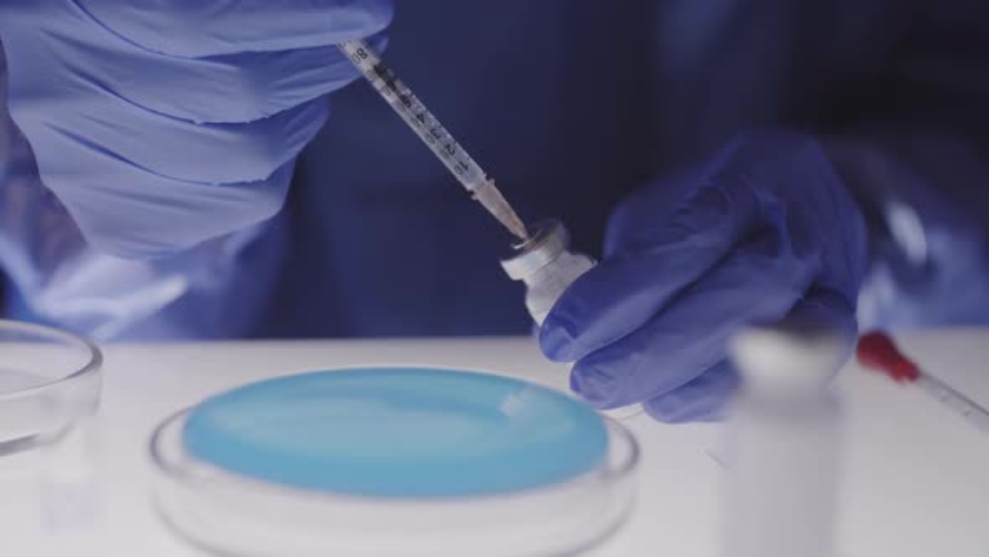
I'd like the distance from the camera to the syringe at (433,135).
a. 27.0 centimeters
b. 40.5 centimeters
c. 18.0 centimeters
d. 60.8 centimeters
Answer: b. 40.5 centimeters
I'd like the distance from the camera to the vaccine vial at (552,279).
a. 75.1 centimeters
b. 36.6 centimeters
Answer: b. 36.6 centimeters
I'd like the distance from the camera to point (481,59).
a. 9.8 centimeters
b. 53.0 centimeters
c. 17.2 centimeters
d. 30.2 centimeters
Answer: b. 53.0 centimeters
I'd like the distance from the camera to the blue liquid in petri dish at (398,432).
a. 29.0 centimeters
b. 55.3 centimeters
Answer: a. 29.0 centimeters
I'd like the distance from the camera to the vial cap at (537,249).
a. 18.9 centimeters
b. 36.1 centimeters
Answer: b. 36.1 centimeters
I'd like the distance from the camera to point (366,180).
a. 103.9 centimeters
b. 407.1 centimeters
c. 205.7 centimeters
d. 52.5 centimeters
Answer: d. 52.5 centimeters
